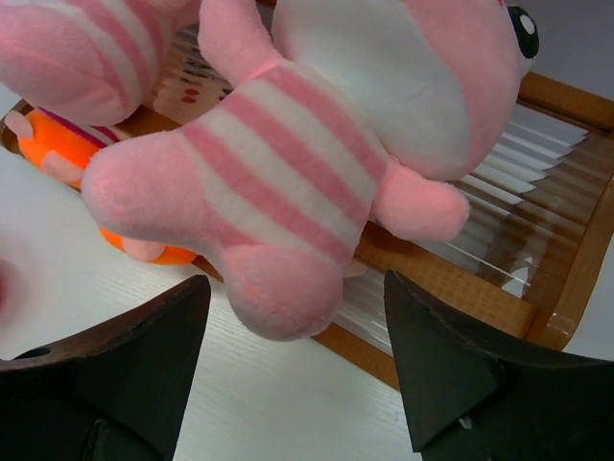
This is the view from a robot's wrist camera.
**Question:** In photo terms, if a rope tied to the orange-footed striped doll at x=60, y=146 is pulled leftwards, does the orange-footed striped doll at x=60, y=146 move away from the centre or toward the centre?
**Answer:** away from the centre

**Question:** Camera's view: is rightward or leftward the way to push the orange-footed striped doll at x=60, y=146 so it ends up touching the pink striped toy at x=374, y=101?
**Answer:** rightward

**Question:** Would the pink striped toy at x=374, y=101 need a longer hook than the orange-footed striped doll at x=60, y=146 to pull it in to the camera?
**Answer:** no

